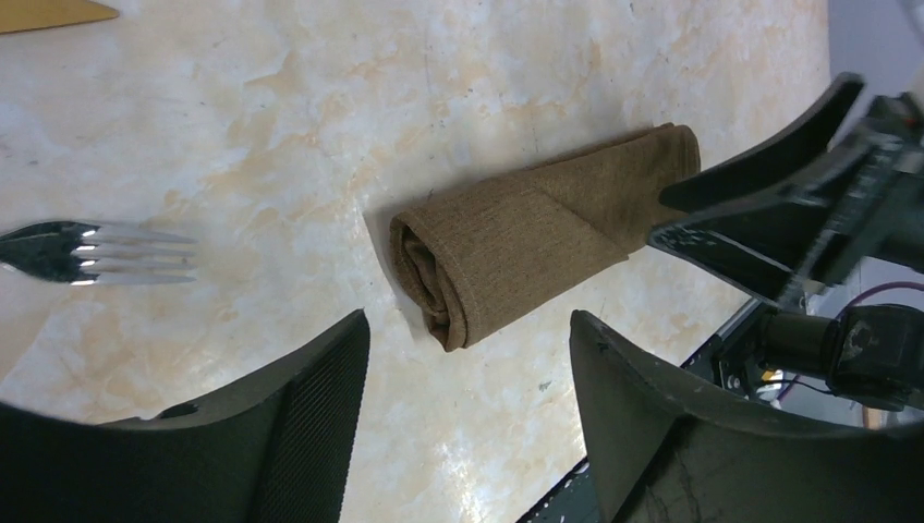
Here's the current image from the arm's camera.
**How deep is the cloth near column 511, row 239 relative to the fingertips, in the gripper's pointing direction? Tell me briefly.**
Still 9.0 centimeters.

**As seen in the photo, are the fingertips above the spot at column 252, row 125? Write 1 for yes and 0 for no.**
0.

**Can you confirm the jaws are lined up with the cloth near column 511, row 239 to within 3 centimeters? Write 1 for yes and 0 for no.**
0

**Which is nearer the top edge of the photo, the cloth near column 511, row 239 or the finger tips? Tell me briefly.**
The cloth near column 511, row 239 is nearer the top of the photo than the finger tips.

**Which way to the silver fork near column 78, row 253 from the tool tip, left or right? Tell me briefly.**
Left, I think.

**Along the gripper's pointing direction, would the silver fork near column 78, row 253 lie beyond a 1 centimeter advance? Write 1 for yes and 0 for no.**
1

